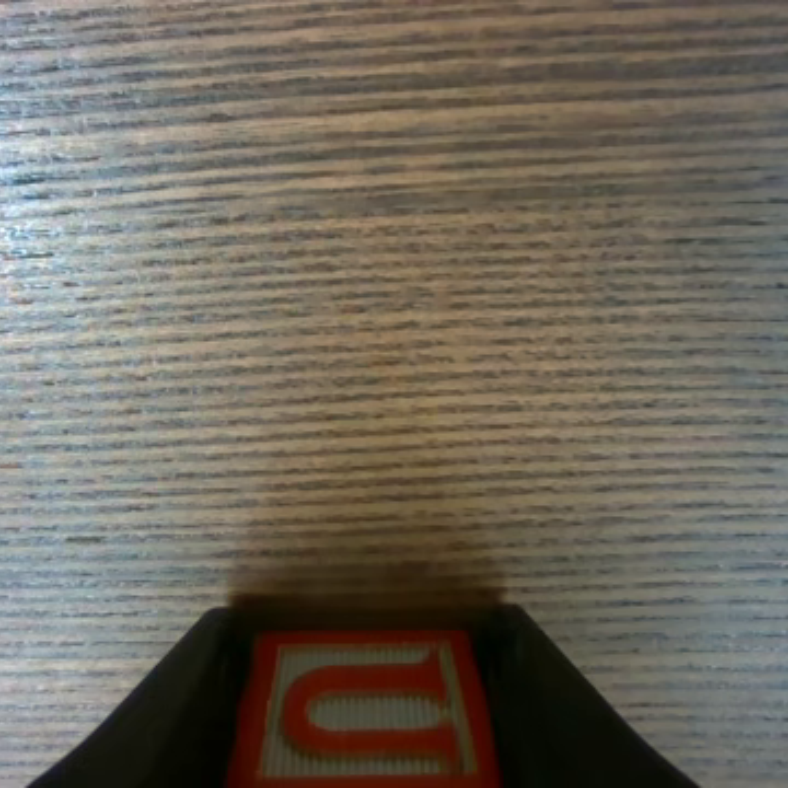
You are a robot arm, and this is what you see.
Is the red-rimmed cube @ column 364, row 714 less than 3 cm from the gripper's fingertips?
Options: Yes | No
Yes
